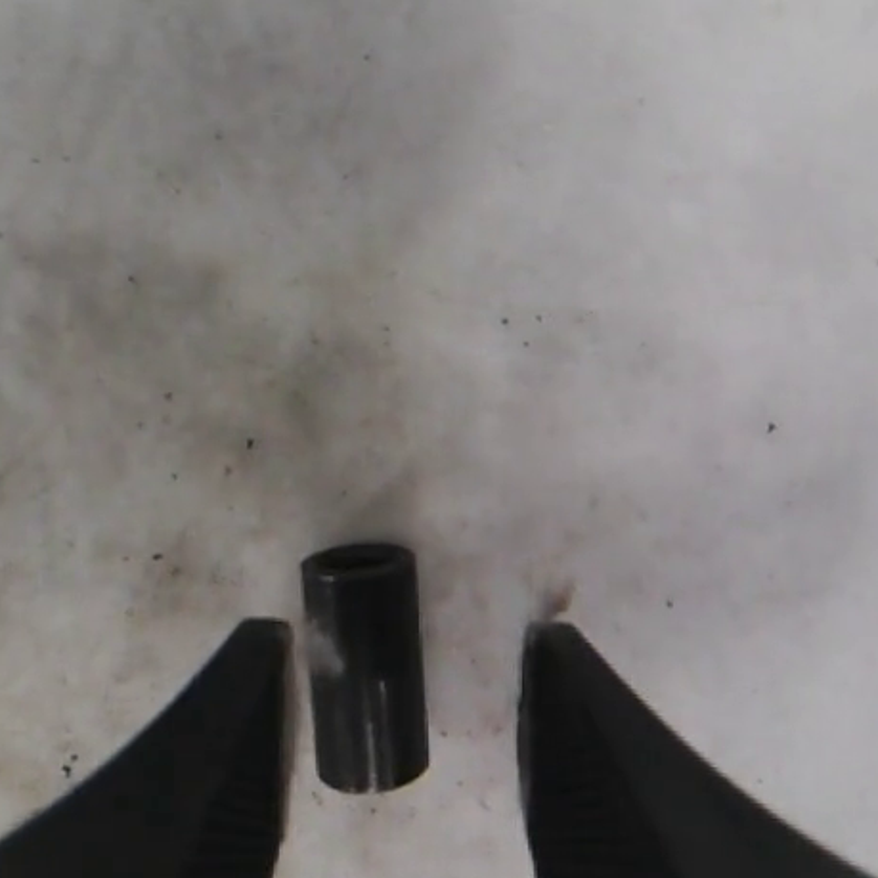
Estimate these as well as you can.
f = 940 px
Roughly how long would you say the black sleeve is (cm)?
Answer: Estimated 3.7 centimeters.
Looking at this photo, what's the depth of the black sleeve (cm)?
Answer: It's roughly 14.3 centimeters from the lens.
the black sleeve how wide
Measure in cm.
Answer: About 1.7 centimeters, judging by the image.
